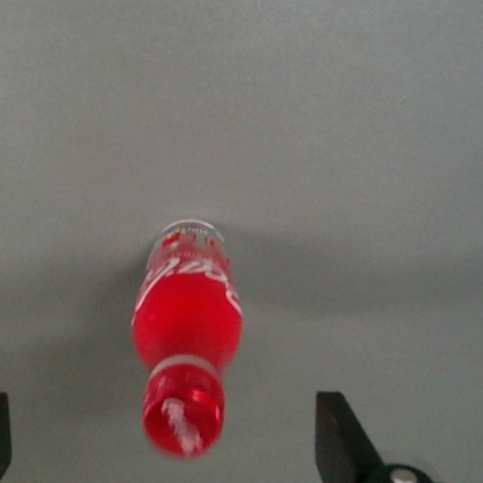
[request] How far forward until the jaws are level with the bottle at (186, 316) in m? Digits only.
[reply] 0.057
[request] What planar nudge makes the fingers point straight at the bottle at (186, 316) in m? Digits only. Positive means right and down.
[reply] (+0.008, -0.009)
